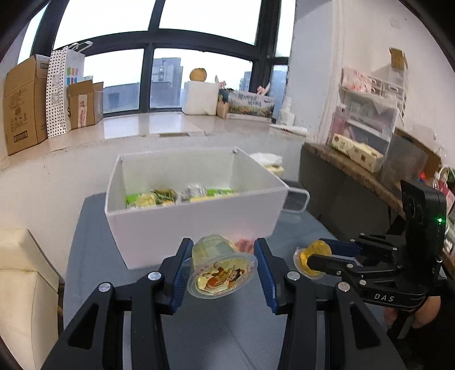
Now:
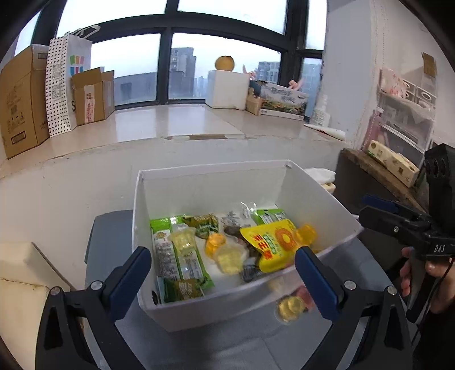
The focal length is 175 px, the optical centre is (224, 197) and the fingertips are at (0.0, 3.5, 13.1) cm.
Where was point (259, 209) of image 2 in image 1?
[213, 188]
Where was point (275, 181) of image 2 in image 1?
[226, 166]
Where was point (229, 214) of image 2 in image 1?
[187, 190]
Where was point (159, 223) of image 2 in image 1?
[133, 198]
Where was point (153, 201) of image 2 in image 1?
[129, 179]
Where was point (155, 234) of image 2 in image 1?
[129, 205]
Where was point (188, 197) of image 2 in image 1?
[155, 177]
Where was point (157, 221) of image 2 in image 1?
[132, 196]
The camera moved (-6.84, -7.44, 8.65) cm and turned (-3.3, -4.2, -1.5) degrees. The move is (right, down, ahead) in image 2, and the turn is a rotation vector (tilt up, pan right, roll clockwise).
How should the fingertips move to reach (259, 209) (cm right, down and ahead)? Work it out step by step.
In image 1: (213, 188)
Lens distortion: small
With the camera's turn undone = (213, 188) rotated by (3.3, 4.2, 1.5) degrees = (226, 178)
Disparity in x = 226 - 259 = -33 px
Pixels from centre = 226 - 224 = 2 px
Depth = (focal length · move right - pixels from centre · move ahead) / disparity = (175 · (-6.84) - 2 · 8.65) / (-33) = (-1197 - 17.3) / (-33) = -1214.3 / (-33) = 36.8 cm
Right of the camera = (x - centre x) · depth / focal length = (259 - 224) · 36.8 / 175 = 7.4 cm
Down from the camera = (y - centre y) · depth / focal length = (209 - 197) · 36.8 / 175 = 2.5 cm
Offset = (right, down, depth) - fingertips = (7.4, 2.5, 36.8) - (0.0, 3.5, 13.1) = (7.4, -1.0, 23.7) cm
Is that point where the fingertips would close? no
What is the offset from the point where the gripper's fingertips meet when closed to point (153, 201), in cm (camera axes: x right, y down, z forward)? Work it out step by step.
In image 1: (129, 179)
Lens distortion: too large to triangulate
Depth ≈ 28.3 cm
Right of the camera ≈ -12.1 cm
Down from the camera ≈ 0.8 cm
Offset = (right, down, depth) - fingertips = (-12.1, 0.8, 28.3) - (0.0, 3.5, 13.1) = (-12.1, -2.7, 15.2) cm
Is that point where the fingertips would close? no
